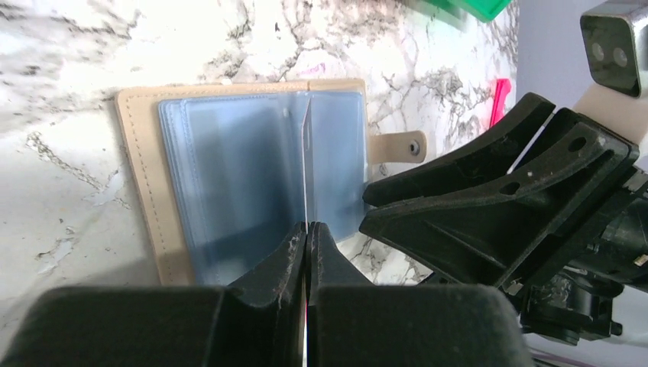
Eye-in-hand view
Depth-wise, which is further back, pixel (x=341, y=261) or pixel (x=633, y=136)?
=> pixel (x=633, y=136)
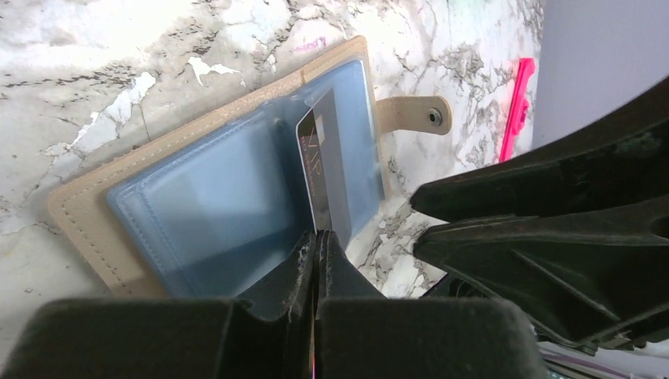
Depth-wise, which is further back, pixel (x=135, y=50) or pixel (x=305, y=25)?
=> pixel (x=305, y=25)
